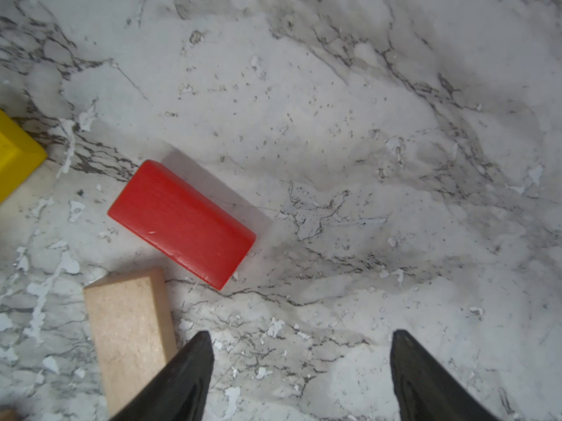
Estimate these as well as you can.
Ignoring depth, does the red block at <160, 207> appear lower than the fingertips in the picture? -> No.
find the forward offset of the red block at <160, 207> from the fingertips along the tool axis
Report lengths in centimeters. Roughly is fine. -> 3 cm or so.
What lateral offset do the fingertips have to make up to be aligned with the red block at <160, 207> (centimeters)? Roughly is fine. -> 6 cm left, roughly.
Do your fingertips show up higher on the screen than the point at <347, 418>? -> Yes.
